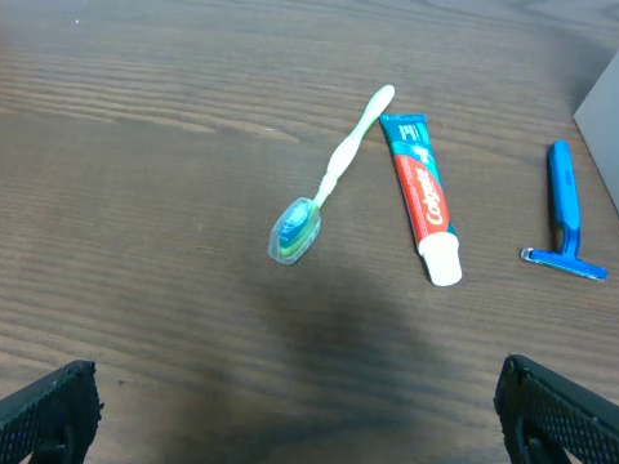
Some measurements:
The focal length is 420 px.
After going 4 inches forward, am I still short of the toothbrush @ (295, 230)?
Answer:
Yes.
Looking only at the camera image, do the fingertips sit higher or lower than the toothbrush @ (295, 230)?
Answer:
Lower.
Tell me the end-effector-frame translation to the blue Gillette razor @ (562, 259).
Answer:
Right 6.1 inches / down 1.8 inches / forward 5.3 inches.
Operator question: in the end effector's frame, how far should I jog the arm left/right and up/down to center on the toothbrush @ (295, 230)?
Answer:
Right 0.2 inches / down 1.2 inches.
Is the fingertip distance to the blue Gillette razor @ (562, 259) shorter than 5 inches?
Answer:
No.
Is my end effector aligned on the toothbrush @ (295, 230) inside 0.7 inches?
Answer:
No.
